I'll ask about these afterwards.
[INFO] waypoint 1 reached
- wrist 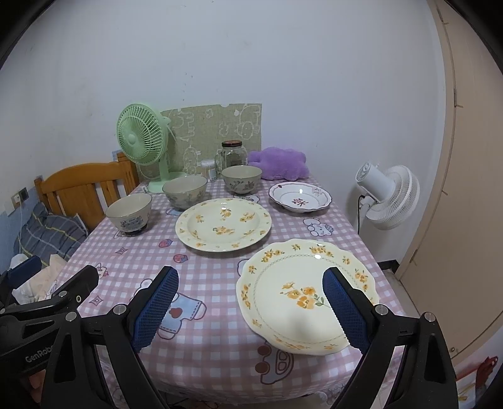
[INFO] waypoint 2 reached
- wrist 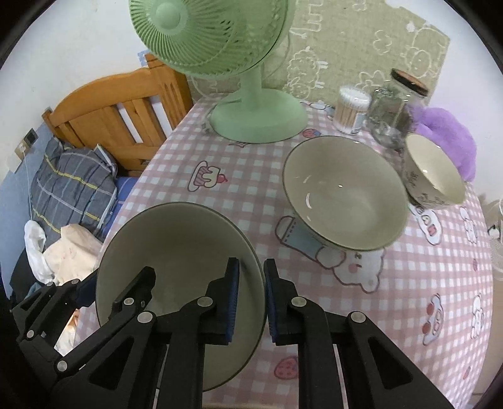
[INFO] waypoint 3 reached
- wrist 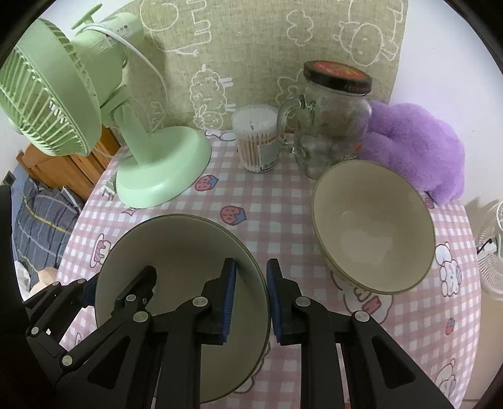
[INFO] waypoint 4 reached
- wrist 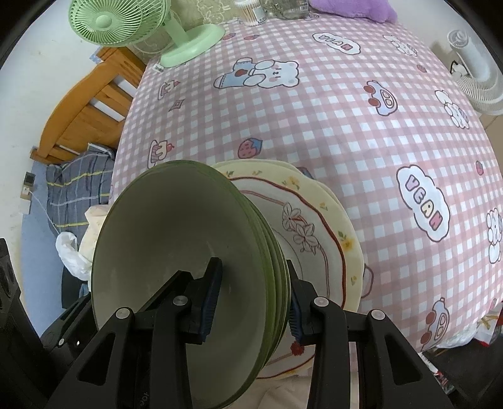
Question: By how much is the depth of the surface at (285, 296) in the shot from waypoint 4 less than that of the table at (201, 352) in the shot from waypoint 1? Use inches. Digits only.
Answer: 4.8

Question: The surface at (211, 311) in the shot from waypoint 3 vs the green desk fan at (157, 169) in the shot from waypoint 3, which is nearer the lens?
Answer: surface at (211, 311) in the shot from waypoint 3

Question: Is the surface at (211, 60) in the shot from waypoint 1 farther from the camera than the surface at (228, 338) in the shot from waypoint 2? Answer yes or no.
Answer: yes

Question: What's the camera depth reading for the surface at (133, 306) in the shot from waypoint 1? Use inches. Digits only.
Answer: 2.8

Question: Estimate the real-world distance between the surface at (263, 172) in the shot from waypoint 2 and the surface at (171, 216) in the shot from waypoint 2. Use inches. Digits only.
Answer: 6.1

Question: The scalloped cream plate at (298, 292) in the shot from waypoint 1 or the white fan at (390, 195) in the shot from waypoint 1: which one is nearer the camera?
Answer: scalloped cream plate

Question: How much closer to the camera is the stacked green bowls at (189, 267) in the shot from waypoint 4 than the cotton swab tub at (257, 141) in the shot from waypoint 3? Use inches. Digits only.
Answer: 3.2

